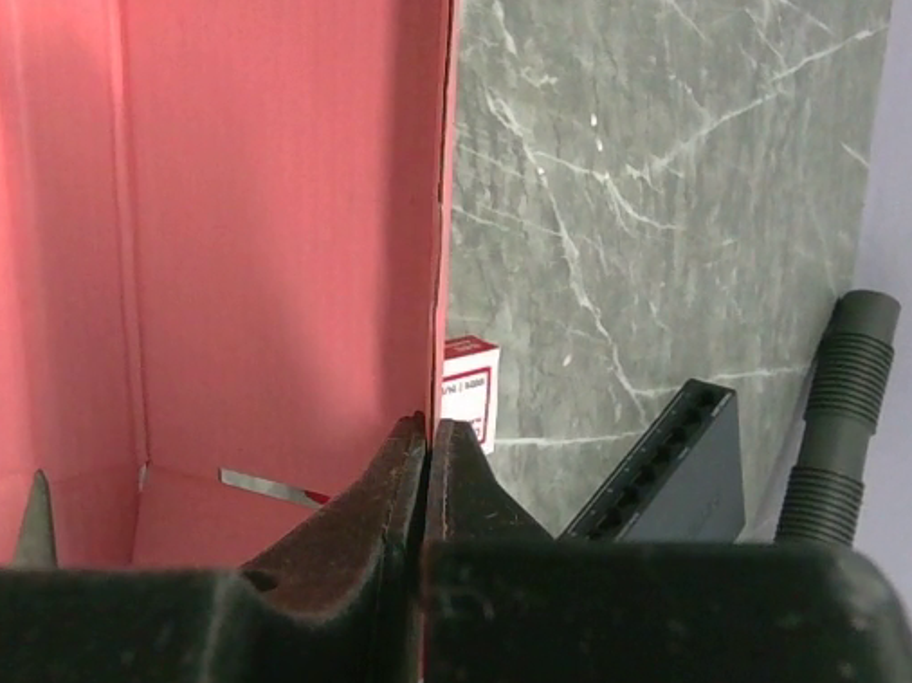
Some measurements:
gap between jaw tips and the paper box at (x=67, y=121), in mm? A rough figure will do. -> 97
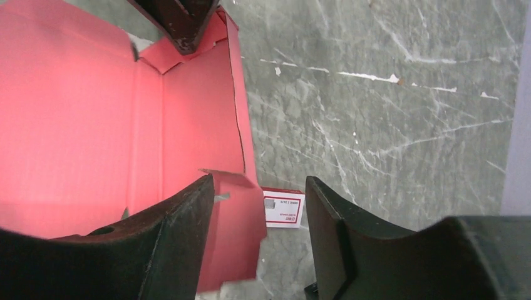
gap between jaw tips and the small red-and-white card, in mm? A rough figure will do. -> 136
